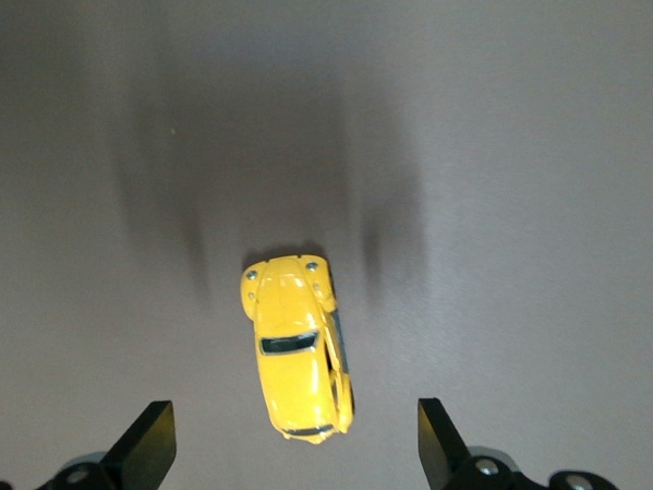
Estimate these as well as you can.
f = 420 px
Input: In this picture, how far from the camera is the car at (295, 348)?
A) 11.8 centimetres
B) 51.8 centimetres
C) 31.6 centimetres
D) 19.3 centimetres
Output: D)
Input: What's the depth to point (609, 22)?
A) 12.7 centimetres
B) 18.9 centimetres
C) 28.1 centimetres
Output: B)
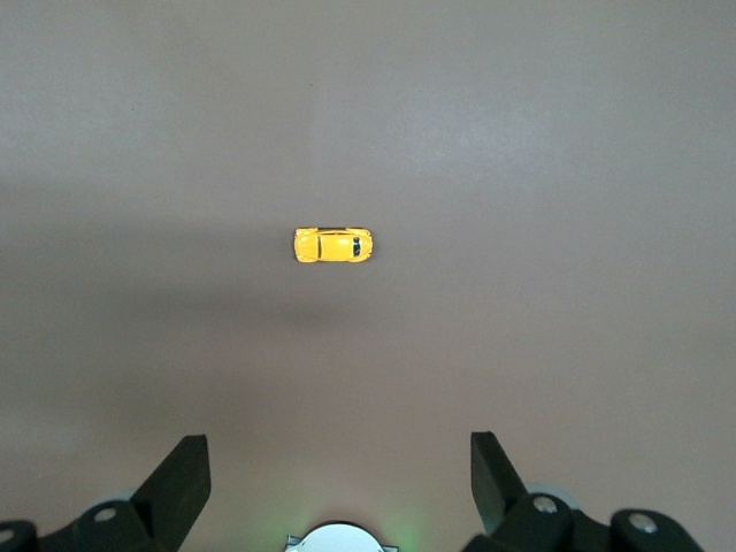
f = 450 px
Input: In this picture, how far from the camera is the small yellow beetle car at (332, 245)?
A) 82.4 centimetres
B) 58.8 centimetres
Output: B)
Input: What's the depth to point (521, 53)?
A) 55.6 centimetres
B) 13.6 centimetres
C) 27.5 centimetres
Output: A)
